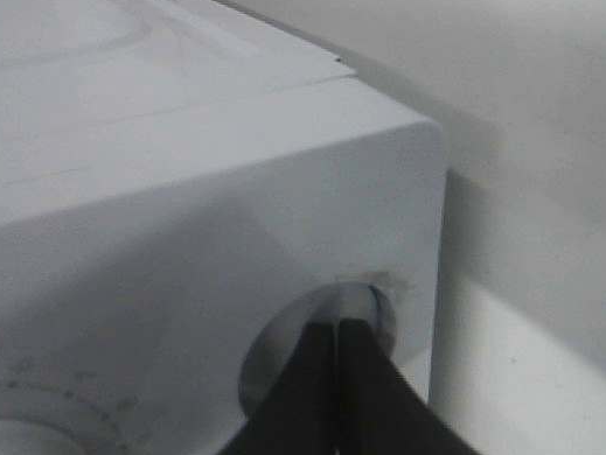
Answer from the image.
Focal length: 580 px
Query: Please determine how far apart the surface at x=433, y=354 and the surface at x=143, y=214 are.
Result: about 10.3 centimetres
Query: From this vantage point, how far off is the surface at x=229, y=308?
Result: about 10.0 centimetres
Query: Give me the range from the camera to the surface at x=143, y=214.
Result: about 8.7 centimetres
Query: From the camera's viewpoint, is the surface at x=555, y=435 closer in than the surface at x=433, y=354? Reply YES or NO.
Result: YES
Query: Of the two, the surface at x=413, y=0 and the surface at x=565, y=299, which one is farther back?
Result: the surface at x=413, y=0
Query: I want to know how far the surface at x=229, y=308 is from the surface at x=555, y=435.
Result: about 7.6 centimetres
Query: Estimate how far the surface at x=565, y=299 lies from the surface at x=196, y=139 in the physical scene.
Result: about 7.7 centimetres
